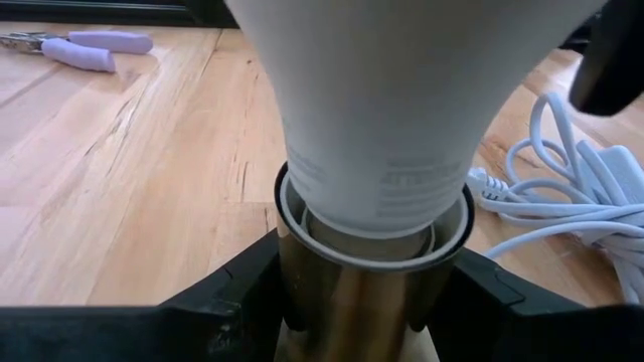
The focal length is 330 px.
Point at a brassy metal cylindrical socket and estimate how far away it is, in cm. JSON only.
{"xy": [363, 283], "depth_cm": 6.6}
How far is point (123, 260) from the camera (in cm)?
14.1
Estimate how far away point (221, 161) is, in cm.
19.9
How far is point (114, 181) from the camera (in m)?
0.179
